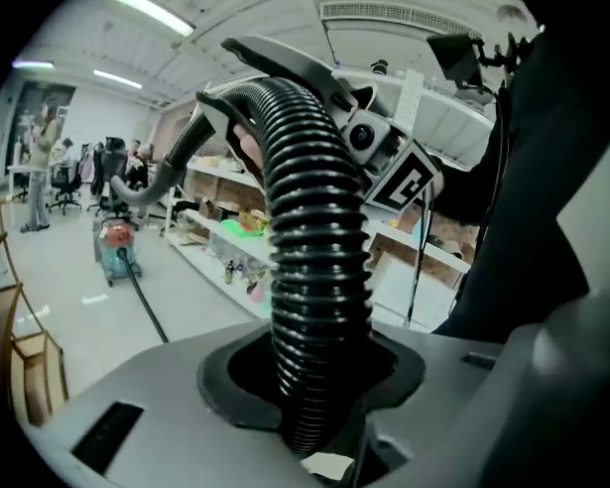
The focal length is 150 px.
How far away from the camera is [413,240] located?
2.106 ft

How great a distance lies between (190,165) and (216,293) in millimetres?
1279

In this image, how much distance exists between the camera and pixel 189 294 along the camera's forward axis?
1125mm

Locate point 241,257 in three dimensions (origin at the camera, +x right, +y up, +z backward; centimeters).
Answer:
(-61.0, -12.8, -138.0)

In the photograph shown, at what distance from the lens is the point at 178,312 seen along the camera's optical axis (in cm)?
90.2

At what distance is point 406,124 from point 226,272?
1.583 m

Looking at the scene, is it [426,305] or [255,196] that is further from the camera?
[255,196]

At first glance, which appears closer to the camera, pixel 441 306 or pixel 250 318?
pixel 441 306

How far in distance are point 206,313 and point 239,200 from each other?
1360mm

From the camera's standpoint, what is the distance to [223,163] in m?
1.187

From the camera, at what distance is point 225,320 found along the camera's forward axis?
41.50 inches

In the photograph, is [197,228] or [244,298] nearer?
[244,298]

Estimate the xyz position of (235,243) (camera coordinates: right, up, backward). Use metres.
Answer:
(-0.521, 0.004, -1.071)

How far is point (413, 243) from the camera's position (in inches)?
25.35

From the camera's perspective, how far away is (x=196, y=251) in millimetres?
1445

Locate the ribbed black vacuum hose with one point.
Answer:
(314, 290)

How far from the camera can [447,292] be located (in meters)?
0.628

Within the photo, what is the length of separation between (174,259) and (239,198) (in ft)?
3.529
